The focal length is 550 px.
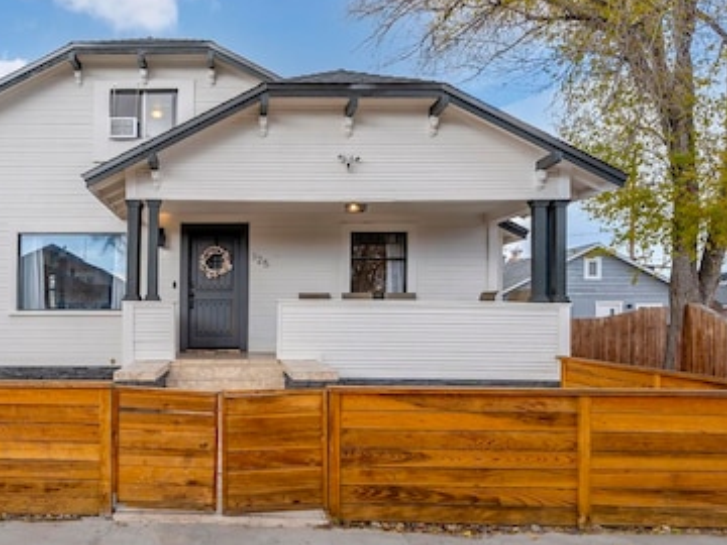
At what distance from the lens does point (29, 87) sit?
8160 mm

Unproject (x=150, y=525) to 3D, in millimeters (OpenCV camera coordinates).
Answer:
(-1486, 1759, 3590)

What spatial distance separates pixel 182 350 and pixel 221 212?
2278 millimetres

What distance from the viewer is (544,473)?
4257 mm

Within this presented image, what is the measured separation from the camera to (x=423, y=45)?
37.5 ft

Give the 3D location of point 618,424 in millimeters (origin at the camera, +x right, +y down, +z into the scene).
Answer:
(1732, 1083, 4377)

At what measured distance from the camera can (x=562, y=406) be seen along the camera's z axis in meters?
4.30

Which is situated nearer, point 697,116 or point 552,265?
point 552,265

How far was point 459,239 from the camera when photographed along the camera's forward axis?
30.9 ft

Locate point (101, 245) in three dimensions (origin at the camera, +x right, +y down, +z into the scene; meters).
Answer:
(-4.31, -0.45, 8.36)

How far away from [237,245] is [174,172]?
210 centimetres

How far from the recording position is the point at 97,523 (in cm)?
355

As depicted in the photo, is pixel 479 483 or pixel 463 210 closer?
pixel 479 483

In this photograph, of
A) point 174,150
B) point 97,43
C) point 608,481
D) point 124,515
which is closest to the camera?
point 124,515

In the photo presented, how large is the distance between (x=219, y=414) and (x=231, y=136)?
172 inches

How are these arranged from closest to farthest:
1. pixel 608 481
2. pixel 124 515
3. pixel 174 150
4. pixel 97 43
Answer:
pixel 124 515, pixel 608 481, pixel 174 150, pixel 97 43

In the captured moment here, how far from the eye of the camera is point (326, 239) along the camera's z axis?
8.98 meters

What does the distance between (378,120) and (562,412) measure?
4.55 meters

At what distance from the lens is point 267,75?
9.10 m

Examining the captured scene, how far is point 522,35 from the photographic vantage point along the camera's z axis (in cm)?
1127

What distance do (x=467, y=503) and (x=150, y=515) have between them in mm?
2254

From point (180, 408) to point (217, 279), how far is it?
5087 mm

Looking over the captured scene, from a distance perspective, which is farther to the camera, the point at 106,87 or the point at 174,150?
the point at 106,87
